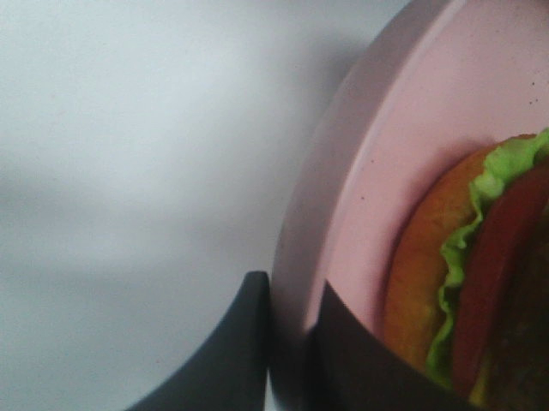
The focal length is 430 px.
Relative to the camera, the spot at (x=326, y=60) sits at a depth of 0.207 meters.
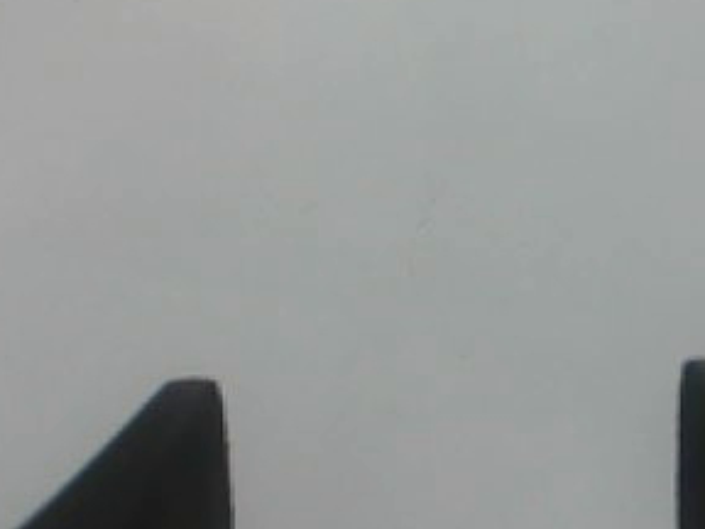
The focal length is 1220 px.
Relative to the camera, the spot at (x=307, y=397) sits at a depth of 0.406 meters.
